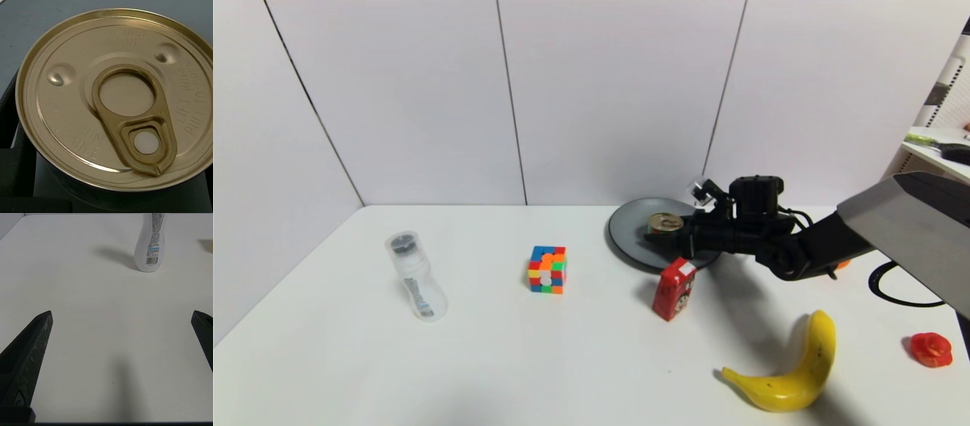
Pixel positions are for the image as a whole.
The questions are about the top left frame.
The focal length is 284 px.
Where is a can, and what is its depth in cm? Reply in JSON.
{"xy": [126, 96], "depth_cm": 9.4}
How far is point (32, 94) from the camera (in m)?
0.094
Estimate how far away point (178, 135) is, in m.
0.088
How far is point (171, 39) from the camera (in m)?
0.106
